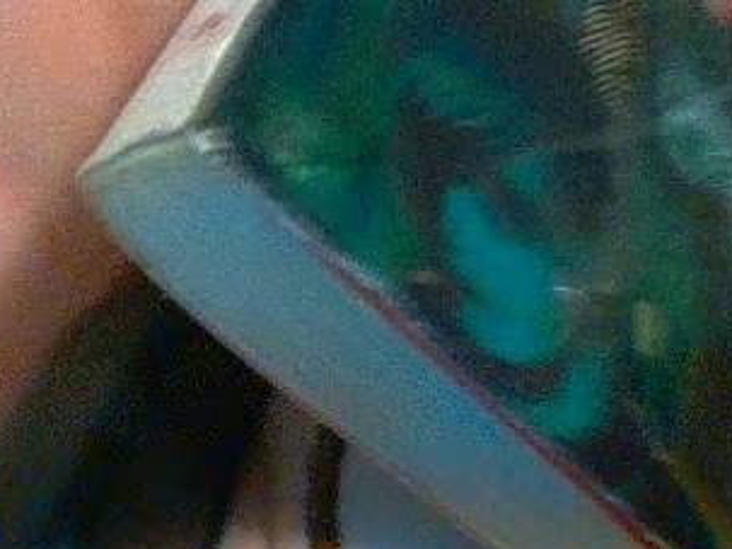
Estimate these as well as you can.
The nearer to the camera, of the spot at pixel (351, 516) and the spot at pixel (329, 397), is the spot at pixel (329, 397).
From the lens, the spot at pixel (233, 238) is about 6 centimeters away.
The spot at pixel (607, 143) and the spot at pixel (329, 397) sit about 4 centimeters from each other.
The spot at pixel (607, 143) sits 10 centimeters from the camera.
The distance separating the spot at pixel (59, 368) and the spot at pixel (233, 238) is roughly 2 centimeters.
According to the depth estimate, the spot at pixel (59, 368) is 8 centimeters from the camera.
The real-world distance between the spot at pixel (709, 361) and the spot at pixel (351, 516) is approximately 4 centimeters.
